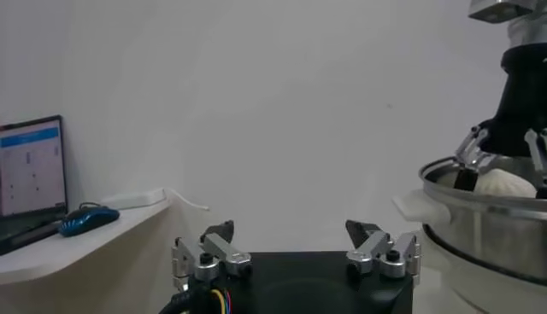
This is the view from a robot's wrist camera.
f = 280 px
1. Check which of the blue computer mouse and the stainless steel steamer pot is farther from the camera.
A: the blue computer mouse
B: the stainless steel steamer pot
A
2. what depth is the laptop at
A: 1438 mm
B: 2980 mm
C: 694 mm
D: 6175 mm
C
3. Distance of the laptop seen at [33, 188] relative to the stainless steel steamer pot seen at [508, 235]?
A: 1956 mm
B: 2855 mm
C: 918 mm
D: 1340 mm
C
